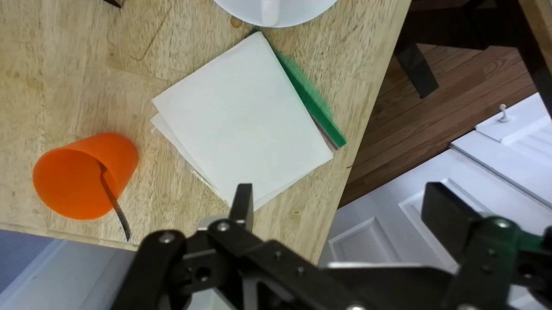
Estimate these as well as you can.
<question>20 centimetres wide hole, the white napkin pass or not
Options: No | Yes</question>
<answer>Yes</answer>
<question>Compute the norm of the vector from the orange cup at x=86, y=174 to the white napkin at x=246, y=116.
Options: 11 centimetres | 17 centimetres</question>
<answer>17 centimetres</answer>
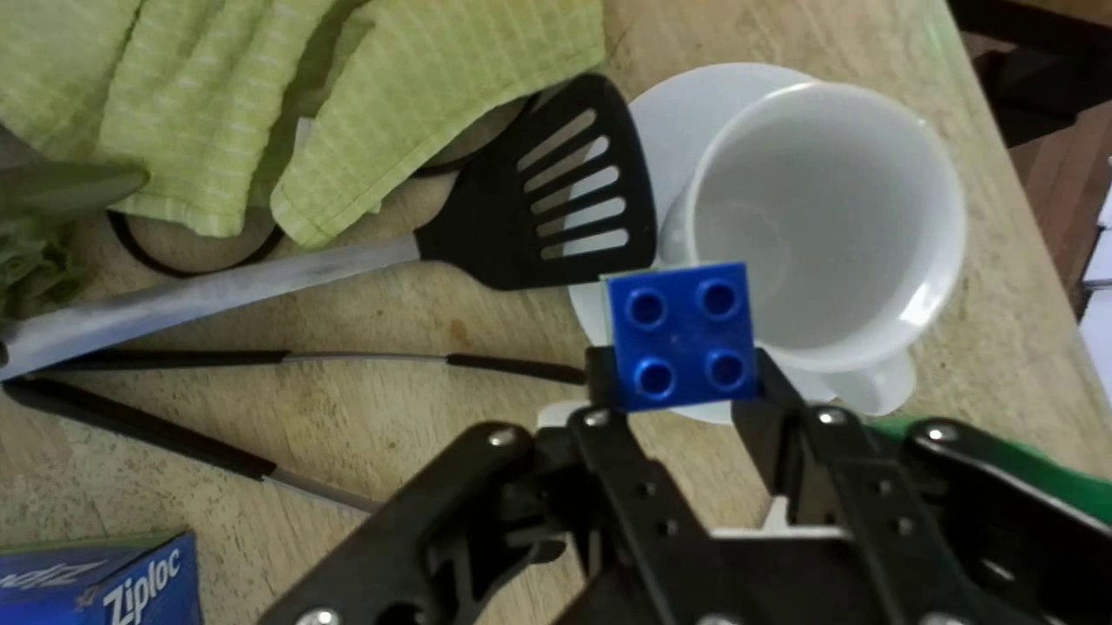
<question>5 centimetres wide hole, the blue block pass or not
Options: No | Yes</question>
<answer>Yes</answer>
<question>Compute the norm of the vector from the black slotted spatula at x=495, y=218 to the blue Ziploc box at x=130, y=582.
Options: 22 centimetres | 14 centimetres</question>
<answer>22 centimetres</answer>
